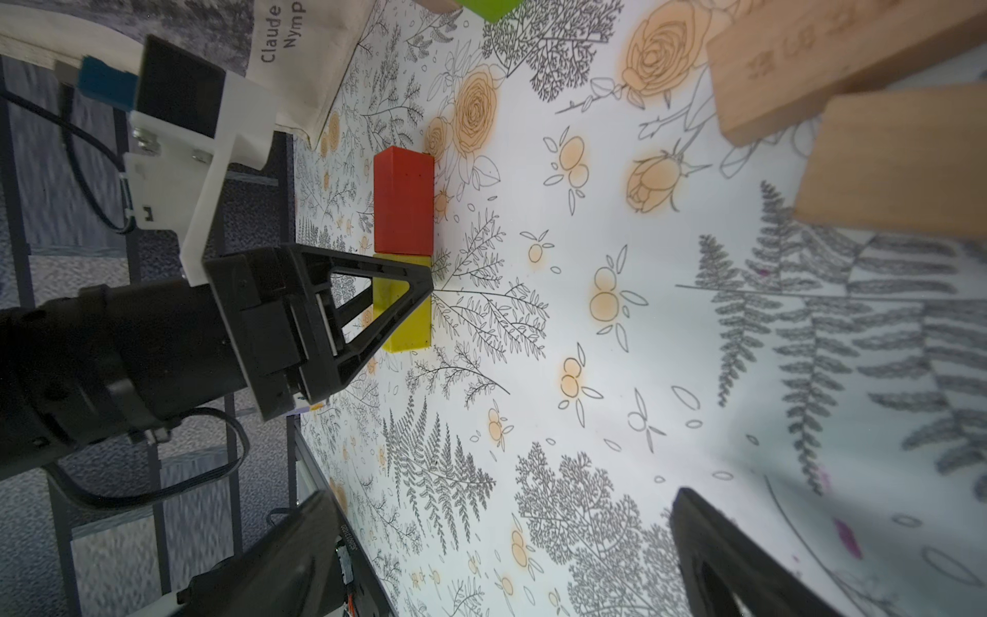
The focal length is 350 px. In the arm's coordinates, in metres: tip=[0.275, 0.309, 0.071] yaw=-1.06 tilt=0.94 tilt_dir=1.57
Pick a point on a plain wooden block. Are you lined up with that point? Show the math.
Plain wooden block: pixel (896, 172)
Spot straight below the gripper: (619, 446)
Offset right in the image ≈ 0.067 m
Offset up in the image ≈ 0.078 m
Image right, in the arm's axes = (cos(yaw), sin(yaw)) = (cos(-1.06), sin(-1.06)) = (0.489, -0.872)
Image up, in the arm's axes = (-sin(yaw), cos(yaw)) = (0.872, 0.489)
Move = offset right × image right + offset up × image up = 0.067 × (0.489, -0.872) + 0.078 × (0.872, 0.489) = (0.101, -0.020) m
Goal = tip + move = (0.275, 0.309) + (0.101, -0.020) = (0.376, 0.289) m
Distance to move = √(0.101² + (-0.020)²) = 0.103 m
Lined up (within 0.02 m)? 0.103 ≥ 0.02, so no
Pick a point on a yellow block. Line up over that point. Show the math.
Yellow block: pixel (413, 335)
Spot straight below the gripper: (619, 446)
Offset right in the image ≈ -0.142 m
Offset up in the image ≈ 0.028 m
Image right, in the arm's axes = (cos(yaw), sin(yaw)) = (cos(-1.06), sin(-1.06)) = (0.489, -0.872)
Image up, in the arm's axes = (-sin(yaw), cos(yaw)) = (0.872, 0.489)
Move = offset right × image right + offset up × image up = -0.142 × (0.489, -0.872) + 0.028 × (0.872, 0.489) = (-0.045, 0.138) m
Goal = tip + move = (0.275, 0.309) + (-0.045, 0.138) = (0.230, 0.447) m
Distance to move = √((-0.045)² + 0.138²) = 0.145 m
Lined up before moving (within 0.02 m)? 0.145 ≥ 0.02, so no
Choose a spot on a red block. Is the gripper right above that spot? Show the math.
Red block: pixel (402, 168)
Spot straight below the gripper: (619, 446)
Offset right in the image ≈ -0.134 m
Offset up in the image ≈ 0.125 m
Image right, in the arm's axes = (cos(yaw), sin(yaw)) = (cos(-1.06), sin(-1.06)) = (0.489, -0.872)
Image up, in the arm's axes = (-sin(yaw), cos(yaw)) = (0.872, 0.489)
Move = offset right × image right + offset up × image up = -0.134 × (0.489, -0.872) + 0.125 × (0.872, 0.489) = (0.043, 0.178) m
Goal = tip + move = (0.275, 0.309) + (0.043, 0.178) = (0.318, 0.487) m
Distance to move = √(0.043² + 0.178²) = 0.183 m
Lined up (within 0.02 m)? 0.183 ≥ 0.02, so no
